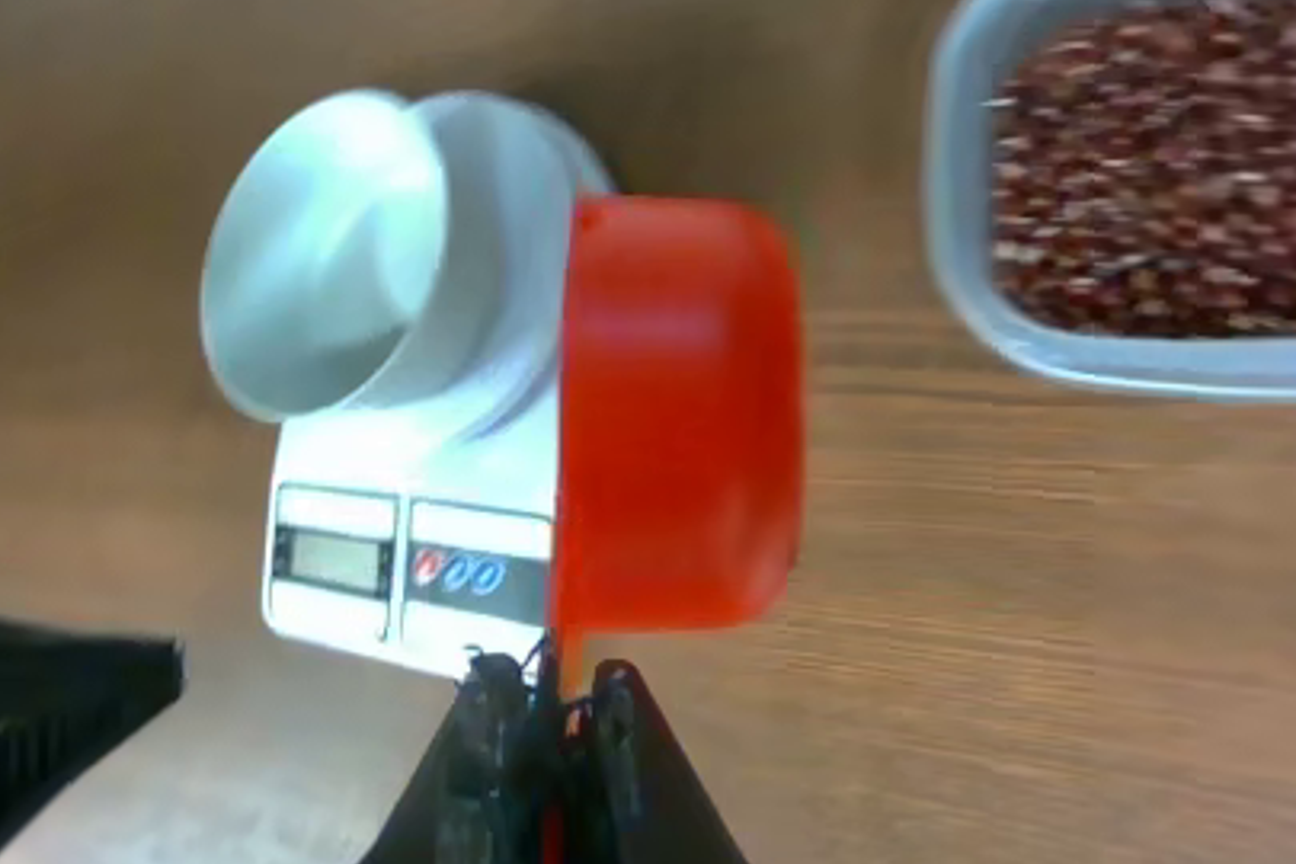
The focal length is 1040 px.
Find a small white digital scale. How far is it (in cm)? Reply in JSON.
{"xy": [408, 558], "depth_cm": 39.7}
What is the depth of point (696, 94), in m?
0.402
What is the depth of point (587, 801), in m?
0.068
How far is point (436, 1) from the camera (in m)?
0.496
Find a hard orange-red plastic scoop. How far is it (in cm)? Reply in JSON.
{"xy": [680, 513], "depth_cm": 9.3}
